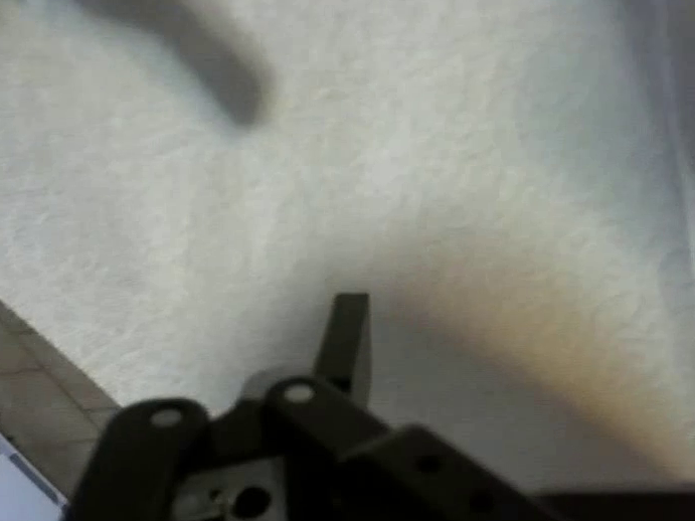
Query: What's nearer the camera in this picture, the point at [294, 256] or the thin white paper tissue located at [422, 148]?
A) the thin white paper tissue located at [422, 148] B) the point at [294, 256]
Result: A
Query: Could you tell me how far apart the thin white paper tissue located at [422, 148] and the point at [294, 256] really are?
A) 0.054 m B) 0.030 m C) 0.017 m
Result: A
Query: From the camera, how far is the point at [427, 247]?
A) 0.199 m B) 0.134 m
Result: A
Query: What distance is the point at [3, 432] from the camera at?
A) 2.987 m B) 0.886 m C) 1.329 m D) 1.992 m
Result: D
Query: Which is at less depth: the point at [576, 104] or the point at [186, 484]?
A) the point at [186, 484] B) the point at [576, 104]
Result: A
